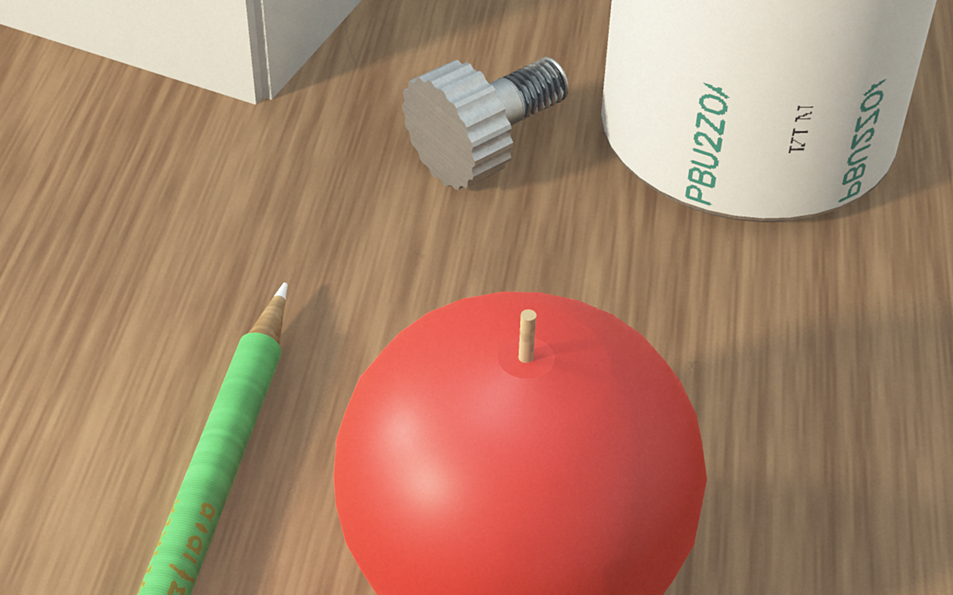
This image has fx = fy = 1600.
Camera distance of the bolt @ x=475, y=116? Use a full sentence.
As far as I can tell, the bolt @ x=475, y=116 is 371 mm from the camera.
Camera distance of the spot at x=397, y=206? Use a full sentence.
As far as I can tell, the spot at x=397, y=206 is 385 mm from the camera.
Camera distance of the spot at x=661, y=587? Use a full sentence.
As far as I can tell, the spot at x=661, y=587 is 276 mm from the camera.
